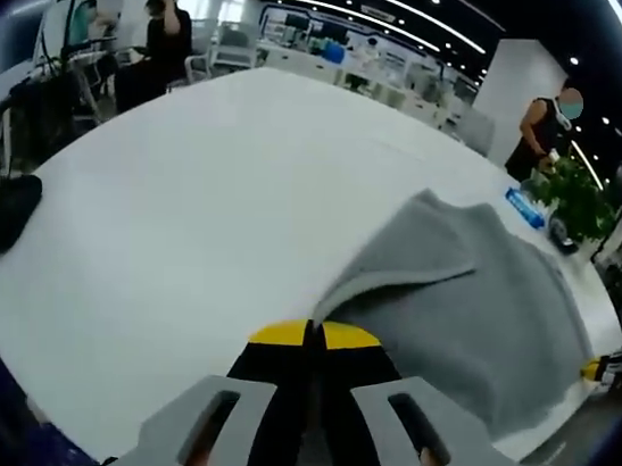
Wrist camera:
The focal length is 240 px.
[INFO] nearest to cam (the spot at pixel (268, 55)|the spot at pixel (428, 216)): the spot at pixel (428, 216)
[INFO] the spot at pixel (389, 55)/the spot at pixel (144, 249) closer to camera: the spot at pixel (144, 249)
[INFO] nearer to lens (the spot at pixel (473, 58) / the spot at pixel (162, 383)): the spot at pixel (162, 383)
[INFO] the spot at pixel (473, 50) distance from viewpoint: 333cm
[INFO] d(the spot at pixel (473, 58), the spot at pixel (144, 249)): 643cm
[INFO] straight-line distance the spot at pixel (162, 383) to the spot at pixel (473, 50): 652cm
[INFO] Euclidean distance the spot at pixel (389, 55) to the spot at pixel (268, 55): 397cm
